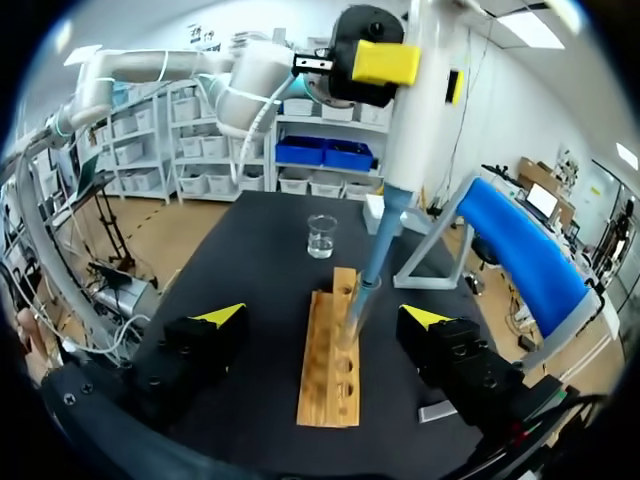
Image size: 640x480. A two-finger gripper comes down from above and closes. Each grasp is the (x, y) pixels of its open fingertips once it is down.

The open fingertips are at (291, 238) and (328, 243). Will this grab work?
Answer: No

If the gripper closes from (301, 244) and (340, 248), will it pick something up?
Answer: No

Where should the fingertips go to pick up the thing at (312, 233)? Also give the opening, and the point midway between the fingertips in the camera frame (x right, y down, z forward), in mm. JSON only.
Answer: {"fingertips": [[303, 231], [340, 235]], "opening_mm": 84, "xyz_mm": [-6, 0, 478]}

